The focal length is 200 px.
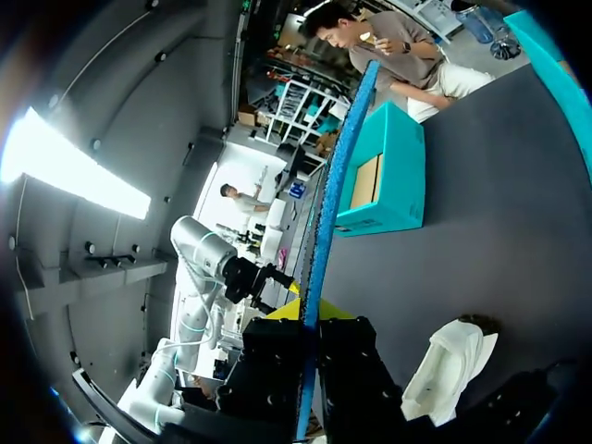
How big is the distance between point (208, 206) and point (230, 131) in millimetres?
2125

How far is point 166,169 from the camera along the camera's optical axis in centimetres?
329.4

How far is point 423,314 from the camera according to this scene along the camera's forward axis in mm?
303

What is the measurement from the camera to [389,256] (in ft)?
1.497

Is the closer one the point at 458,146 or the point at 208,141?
the point at 458,146

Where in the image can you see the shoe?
(453, 364)

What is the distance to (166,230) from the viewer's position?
3.863 metres

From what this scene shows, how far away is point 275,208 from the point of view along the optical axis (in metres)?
2.555

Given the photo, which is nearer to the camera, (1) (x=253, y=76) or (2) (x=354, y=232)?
(2) (x=354, y=232)

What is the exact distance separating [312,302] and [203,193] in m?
5.004

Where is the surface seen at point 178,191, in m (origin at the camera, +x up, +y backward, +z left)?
(0.901, -4.014, 3.304)

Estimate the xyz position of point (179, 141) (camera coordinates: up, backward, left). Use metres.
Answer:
(1.958, -3.336, 2.949)

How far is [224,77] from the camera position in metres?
2.718

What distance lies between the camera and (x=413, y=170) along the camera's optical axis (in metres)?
0.385

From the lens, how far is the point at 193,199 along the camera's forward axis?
163.71 inches

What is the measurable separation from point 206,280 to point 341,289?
421 mm

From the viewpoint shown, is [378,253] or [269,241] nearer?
[378,253]

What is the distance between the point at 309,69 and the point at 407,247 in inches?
133.49

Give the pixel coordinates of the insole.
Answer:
(338,176)
